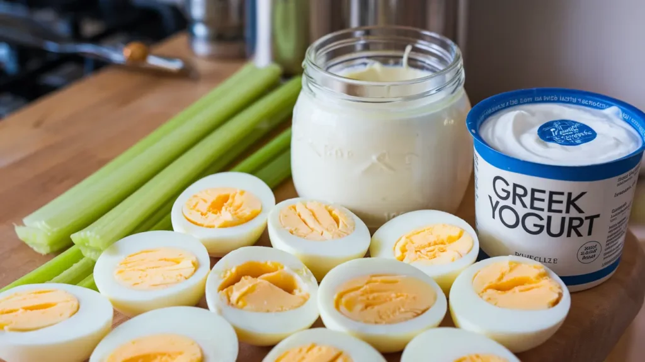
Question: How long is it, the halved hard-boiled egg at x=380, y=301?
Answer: 2.2 in end to end.

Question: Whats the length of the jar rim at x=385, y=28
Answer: It comes to about 3.1 in.

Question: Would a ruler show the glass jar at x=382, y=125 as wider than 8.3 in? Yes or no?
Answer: no

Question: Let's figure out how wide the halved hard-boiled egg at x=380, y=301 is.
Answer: Best guess: 1.5 in.

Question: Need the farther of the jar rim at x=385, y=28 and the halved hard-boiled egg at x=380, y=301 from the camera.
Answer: The jar rim, by depth.

